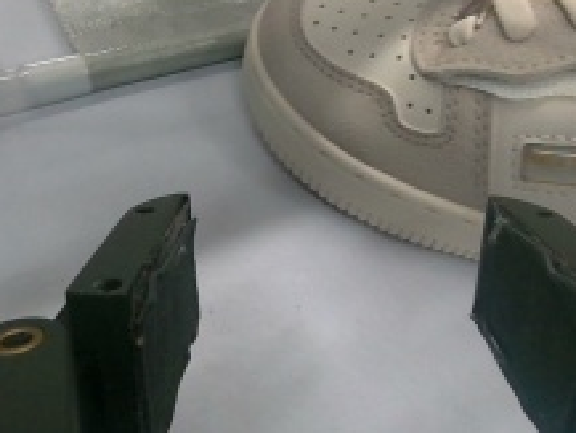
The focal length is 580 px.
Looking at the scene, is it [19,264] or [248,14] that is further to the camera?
[248,14]

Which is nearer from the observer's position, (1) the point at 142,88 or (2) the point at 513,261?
(2) the point at 513,261

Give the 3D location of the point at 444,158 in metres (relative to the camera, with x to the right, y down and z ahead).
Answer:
(0.036, -0.013, 0.131)

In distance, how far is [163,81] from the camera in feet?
0.584

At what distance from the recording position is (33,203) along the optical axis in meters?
0.145

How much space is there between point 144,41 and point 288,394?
0.120m

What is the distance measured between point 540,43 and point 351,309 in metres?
0.072

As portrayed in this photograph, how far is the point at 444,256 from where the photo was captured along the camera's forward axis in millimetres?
153

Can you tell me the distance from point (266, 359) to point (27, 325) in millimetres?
65

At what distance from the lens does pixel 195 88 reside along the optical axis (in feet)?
0.583

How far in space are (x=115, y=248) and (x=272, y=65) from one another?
8.4cm

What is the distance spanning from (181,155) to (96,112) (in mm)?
28

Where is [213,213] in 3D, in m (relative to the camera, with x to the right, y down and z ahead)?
(-0.019, -0.001, 0.151)

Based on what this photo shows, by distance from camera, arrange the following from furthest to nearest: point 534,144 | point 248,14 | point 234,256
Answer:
point 248,14, point 234,256, point 534,144

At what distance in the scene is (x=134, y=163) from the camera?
0.157 m

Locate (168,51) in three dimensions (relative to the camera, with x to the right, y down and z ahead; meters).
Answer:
(-0.036, -0.050, 0.178)

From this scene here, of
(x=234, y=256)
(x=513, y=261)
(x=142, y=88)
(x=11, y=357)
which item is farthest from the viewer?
(x=142, y=88)

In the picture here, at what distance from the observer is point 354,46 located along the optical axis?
0.139 metres

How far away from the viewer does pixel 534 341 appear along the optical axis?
0.271ft

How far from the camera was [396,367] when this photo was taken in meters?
0.132

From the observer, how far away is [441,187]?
0.135 m

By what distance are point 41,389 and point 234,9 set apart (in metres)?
0.166

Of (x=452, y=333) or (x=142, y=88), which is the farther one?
(x=142, y=88)
